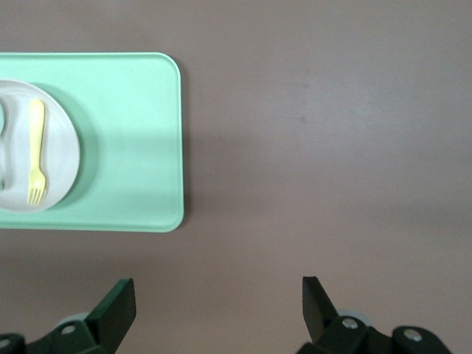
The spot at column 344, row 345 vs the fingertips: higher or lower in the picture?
lower
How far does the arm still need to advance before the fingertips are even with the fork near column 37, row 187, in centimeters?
approximately 28.0 cm
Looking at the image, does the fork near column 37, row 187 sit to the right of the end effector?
no
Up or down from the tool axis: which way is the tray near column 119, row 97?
up
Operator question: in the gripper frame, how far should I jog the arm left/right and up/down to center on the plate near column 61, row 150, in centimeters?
left 25.7 cm, up 7.0 cm
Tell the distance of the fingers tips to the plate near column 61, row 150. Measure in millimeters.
approximately 389 mm
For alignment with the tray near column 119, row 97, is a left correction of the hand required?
yes
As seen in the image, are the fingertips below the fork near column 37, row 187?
yes
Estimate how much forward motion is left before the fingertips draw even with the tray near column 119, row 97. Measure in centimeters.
approximately 27.4 cm
